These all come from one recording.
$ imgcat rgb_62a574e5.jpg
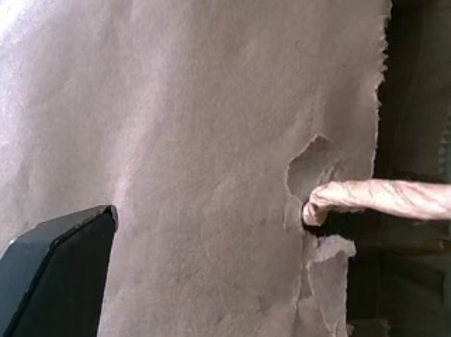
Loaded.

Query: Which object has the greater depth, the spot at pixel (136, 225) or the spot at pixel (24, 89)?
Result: the spot at pixel (24, 89)
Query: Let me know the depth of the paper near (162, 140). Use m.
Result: 0.130 m
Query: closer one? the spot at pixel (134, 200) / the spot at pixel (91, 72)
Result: the spot at pixel (134, 200)
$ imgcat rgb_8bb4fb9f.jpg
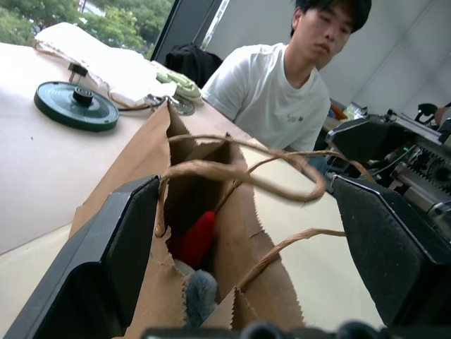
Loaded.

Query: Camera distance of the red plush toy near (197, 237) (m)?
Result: 0.227 m
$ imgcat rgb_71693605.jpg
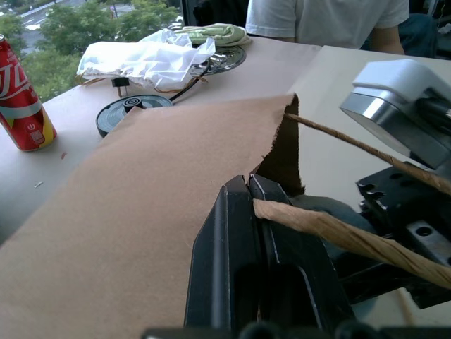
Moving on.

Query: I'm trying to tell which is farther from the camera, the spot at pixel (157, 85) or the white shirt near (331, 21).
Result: the white shirt near (331, 21)
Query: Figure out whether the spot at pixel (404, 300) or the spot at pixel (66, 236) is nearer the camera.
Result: the spot at pixel (66, 236)
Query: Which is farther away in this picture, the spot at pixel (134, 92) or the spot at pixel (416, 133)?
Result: the spot at pixel (134, 92)
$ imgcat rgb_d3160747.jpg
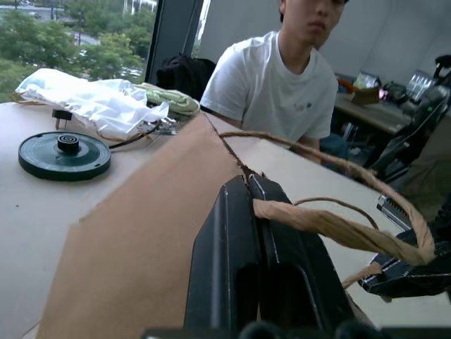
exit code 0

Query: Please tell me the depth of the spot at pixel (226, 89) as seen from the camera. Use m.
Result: 0.899 m
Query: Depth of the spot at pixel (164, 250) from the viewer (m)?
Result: 0.113 m
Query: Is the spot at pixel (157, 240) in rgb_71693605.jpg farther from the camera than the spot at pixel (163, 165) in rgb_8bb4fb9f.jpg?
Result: nope
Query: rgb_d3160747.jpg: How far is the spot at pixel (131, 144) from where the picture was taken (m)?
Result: 0.505 m
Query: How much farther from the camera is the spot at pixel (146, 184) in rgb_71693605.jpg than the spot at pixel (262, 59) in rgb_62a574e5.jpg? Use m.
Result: 0.032 m
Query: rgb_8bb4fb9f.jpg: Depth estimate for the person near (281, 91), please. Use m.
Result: 0.910 m
